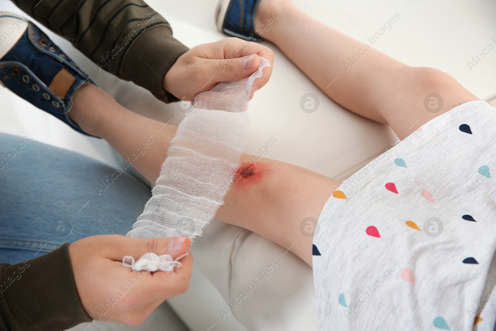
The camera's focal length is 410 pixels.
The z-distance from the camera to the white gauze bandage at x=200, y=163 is 477mm.
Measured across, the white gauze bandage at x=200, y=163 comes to 81mm.
